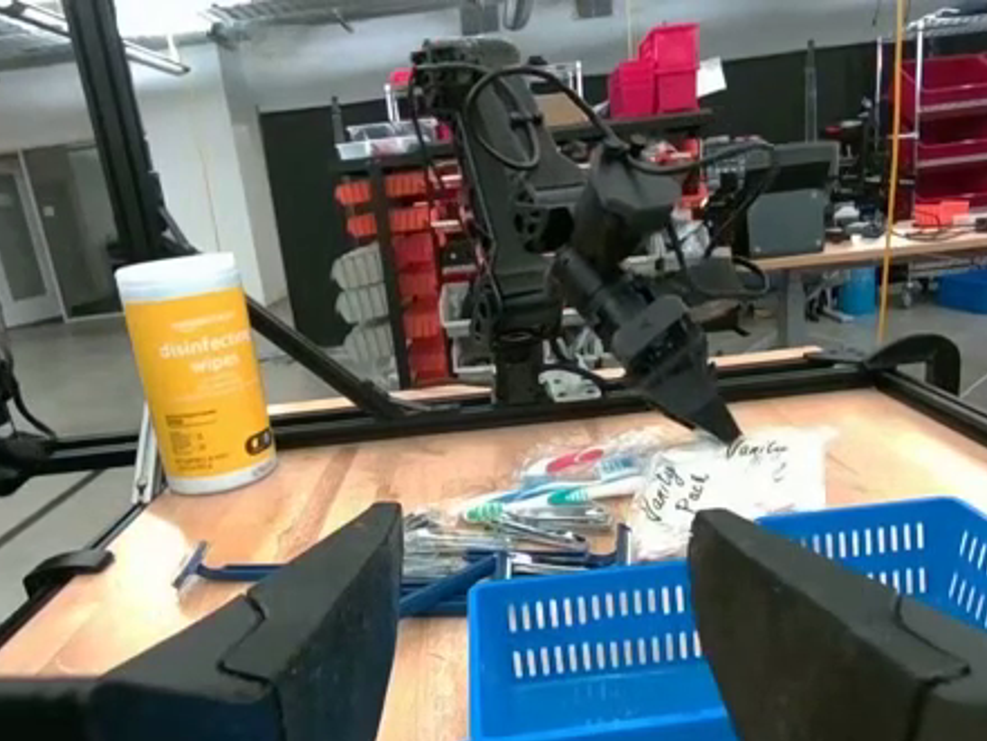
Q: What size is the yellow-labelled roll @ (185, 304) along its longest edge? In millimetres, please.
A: Looks like 211 millimeters.
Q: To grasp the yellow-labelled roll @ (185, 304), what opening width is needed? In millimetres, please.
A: That'd be about 100 millimeters.
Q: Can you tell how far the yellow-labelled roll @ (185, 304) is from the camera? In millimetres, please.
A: Maybe 627 millimeters.
